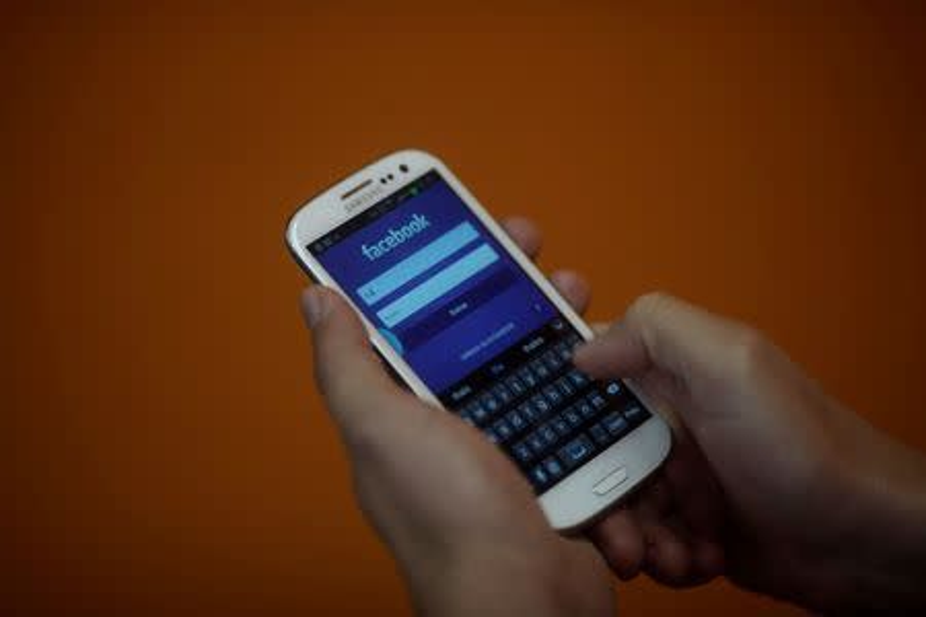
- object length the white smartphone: 13 centimetres
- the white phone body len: 13 centimetres
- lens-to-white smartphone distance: 51 centimetres
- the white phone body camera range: 49 centimetres
